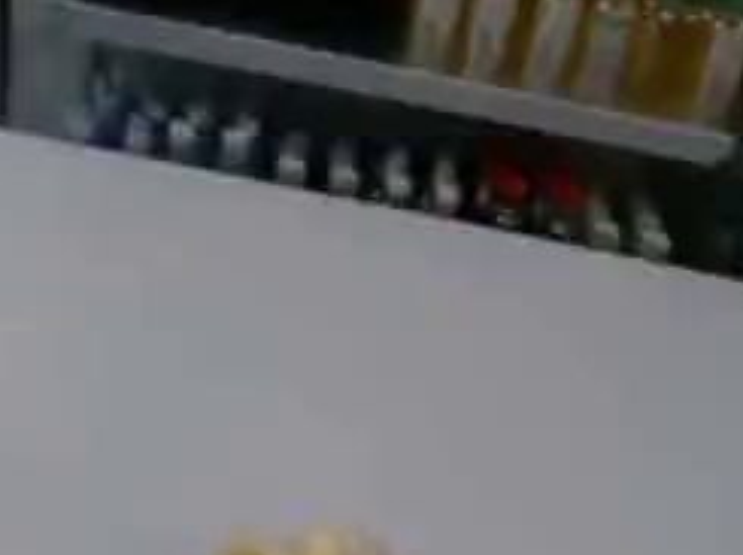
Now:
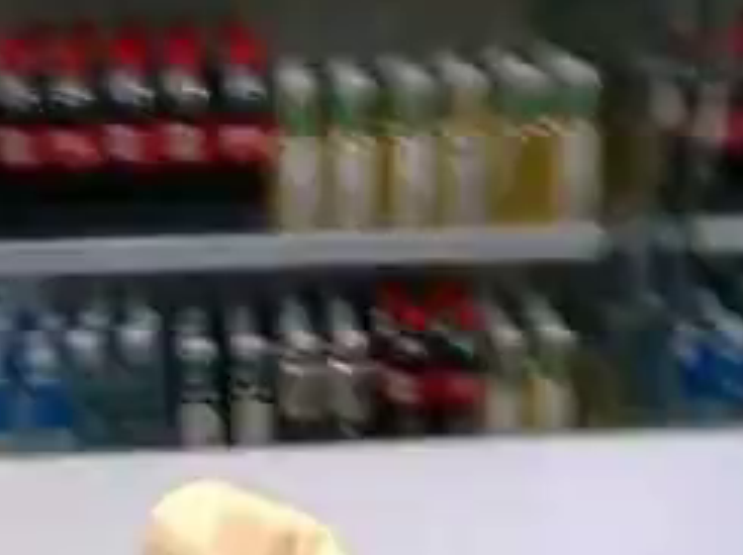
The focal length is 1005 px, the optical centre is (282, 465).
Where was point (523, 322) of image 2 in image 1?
[623, 221]
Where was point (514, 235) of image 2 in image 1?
[638, 123]
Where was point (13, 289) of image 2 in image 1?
[126, 66]
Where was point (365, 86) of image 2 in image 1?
out of view
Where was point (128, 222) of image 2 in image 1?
[252, 19]
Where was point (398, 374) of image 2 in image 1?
hidden
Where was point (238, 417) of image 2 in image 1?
hidden
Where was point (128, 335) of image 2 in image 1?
[229, 137]
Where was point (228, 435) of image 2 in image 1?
hidden
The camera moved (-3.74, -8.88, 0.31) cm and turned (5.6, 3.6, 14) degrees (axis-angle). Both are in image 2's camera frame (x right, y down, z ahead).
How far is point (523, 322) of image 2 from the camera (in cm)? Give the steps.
In image 1: (623, 221)
Lens distortion: small
Corrected for the turn = (623, 221) rotated by (-5.6, -3.6, -14) degrees = (494, 261)
Shift in y = 261 − 322 = -61 px
Pixels from centre = 261 − 465 = -204 px
Depth = (focal length × move down − pixels from centre × move ahead) ÷ shift = (1005 × (-8.88) − (-204) × 0.31) ÷ (-61) = (-8924.4 − (-63.24)) ÷ (-61) = -8861.16 ÷ (-61) = 145.3 cm
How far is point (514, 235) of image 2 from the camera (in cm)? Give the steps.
In image 1: (638, 123)
Lens distortion: small
Corrected for the turn = (638, 123) rotated by (-5.6, -3.6, -14) degrees = (483, 169)
Shift in y = 169 − 235 = -66 px
Pixels from centre = 169 − 465 = -296 px
Depth = (focal length × move down − pixels from centre × move ahead) ÷ shift = (1005 × (-8.88) − (-296) × 0.31) ÷ (-66) = (-8924.4 − (-91.76)) ÷ (-66) = -8832.64 ÷ (-66) = 133.8 cm
